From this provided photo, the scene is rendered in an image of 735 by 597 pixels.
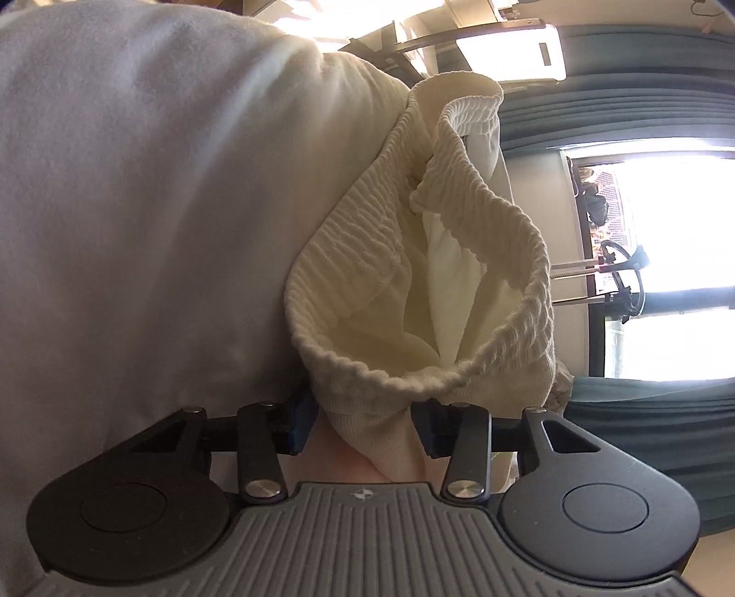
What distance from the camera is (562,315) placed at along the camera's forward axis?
156.5 cm

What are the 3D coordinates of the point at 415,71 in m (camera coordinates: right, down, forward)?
(0.186, -0.851, 1.021)

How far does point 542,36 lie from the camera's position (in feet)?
2.265

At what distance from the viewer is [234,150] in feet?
0.344

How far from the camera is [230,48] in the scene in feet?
0.317

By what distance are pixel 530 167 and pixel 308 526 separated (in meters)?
1.838

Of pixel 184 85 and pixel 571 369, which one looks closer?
pixel 184 85

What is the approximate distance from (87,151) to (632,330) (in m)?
2.092

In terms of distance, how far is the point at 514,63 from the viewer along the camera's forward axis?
87.7 centimetres

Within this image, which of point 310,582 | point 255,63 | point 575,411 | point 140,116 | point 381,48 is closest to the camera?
point 310,582

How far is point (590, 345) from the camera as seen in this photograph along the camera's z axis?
5.042ft

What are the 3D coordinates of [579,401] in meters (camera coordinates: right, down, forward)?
(1.072, 0.467, 1.421)

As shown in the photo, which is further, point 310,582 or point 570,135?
point 570,135

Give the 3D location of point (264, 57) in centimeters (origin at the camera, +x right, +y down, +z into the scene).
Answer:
(-3.9, -10.0, 10.7)

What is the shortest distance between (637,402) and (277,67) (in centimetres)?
192.4

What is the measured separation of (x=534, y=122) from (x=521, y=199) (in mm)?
407

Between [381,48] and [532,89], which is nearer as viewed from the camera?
[381,48]

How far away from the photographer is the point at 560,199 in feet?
4.755

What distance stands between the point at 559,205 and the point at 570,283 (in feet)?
1.303

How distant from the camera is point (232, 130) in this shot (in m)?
0.102

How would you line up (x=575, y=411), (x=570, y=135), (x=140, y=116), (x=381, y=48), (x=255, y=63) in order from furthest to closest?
(x=575, y=411) → (x=570, y=135) → (x=381, y=48) → (x=255, y=63) → (x=140, y=116)

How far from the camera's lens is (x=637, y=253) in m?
1.049

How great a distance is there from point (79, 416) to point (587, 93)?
6.305ft
